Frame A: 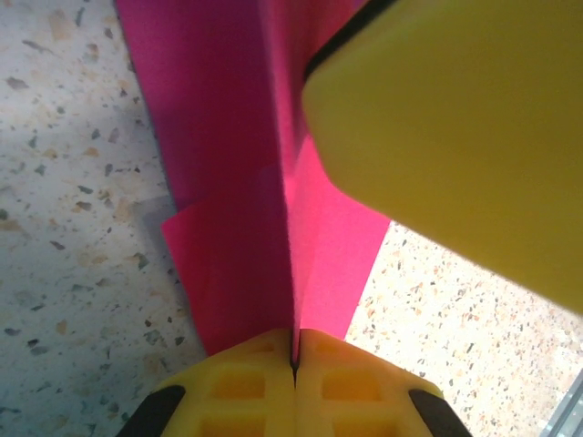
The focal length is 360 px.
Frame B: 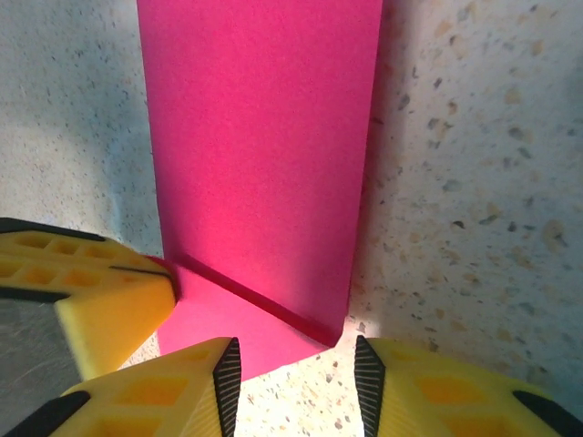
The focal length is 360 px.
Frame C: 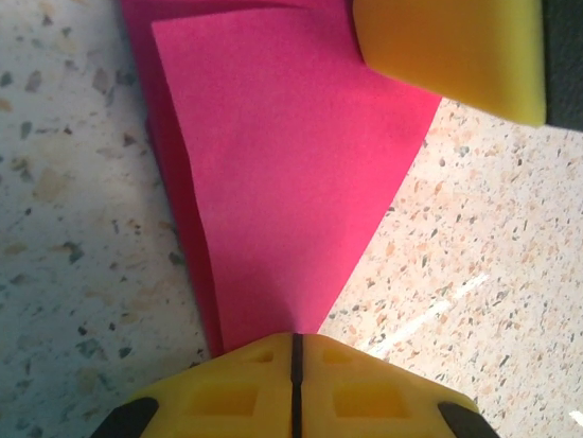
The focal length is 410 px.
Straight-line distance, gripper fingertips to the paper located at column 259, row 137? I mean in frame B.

About 6.2 cm

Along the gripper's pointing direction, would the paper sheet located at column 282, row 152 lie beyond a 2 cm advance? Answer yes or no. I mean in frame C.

No

